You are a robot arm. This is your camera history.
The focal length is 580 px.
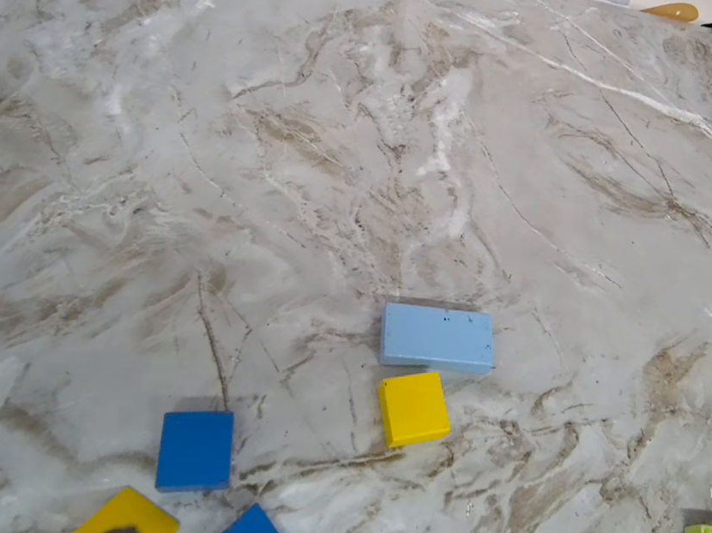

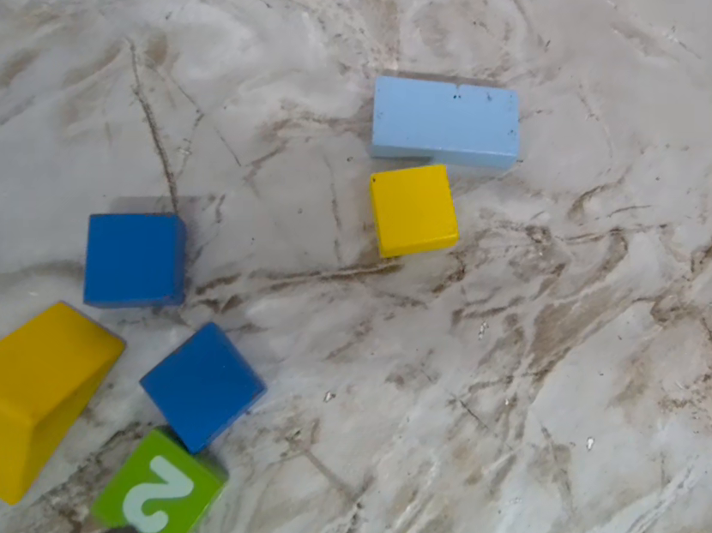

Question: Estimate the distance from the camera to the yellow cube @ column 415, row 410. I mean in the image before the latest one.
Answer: Depth: 0.293 m.

